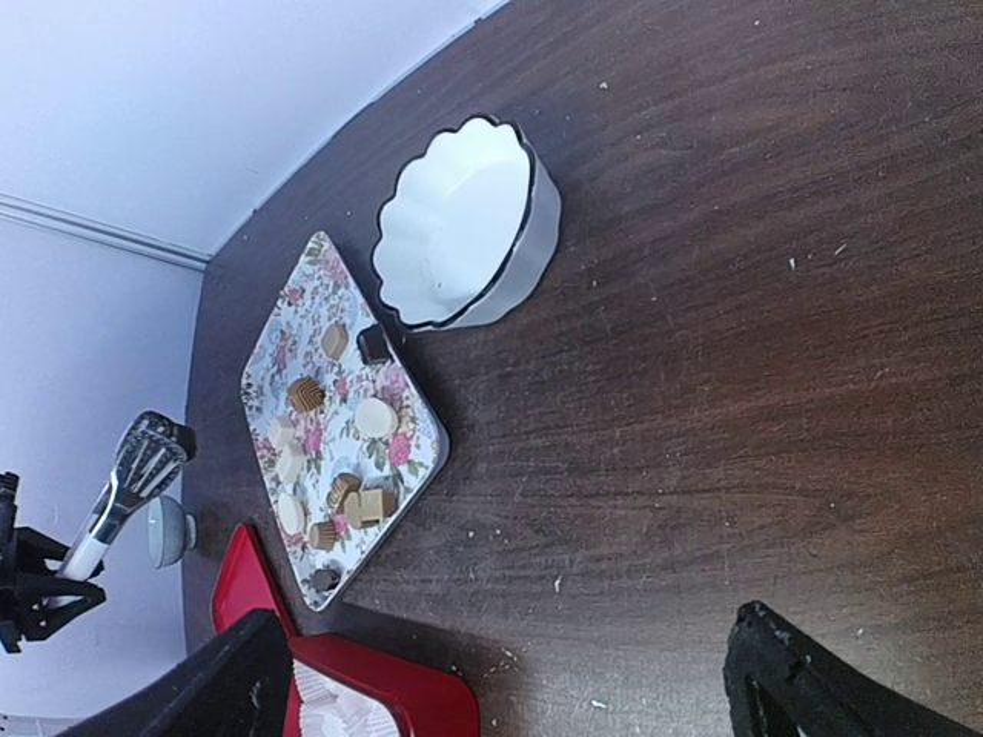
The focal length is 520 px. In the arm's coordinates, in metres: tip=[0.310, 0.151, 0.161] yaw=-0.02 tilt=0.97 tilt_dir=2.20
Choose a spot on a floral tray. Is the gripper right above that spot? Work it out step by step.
Floral tray: at (318, 298)
Going straight down, the gripper lands at: (735, 564)
Error right in the picture ≈ -0.346 m
Error up in the picture ≈ 0.227 m
Picture right, in the arm's axes = (cos(yaw), sin(yaw)) = (cos(-0.02), sin(-0.02)) = (1.000, -0.020)
Picture up, in the arm's axes = (-sin(yaw), cos(yaw)) = (0.020, 1.000)
Move = error right × picture right + error up × picture up = -0.346 × (1.000, -0.020) + 0.227 × (0.020, 1.000) = (-0.341, 0.234) m
Goal = tip + move = (0.310, 0.151) + (-0.341, 0.234) = (-0.031, 0.385) m
Length of the move = √((-0.341)² + 0.234²) = 0.414 m
Lined up (within 0.02 m)? 0.414 ≥ 0.02, so no
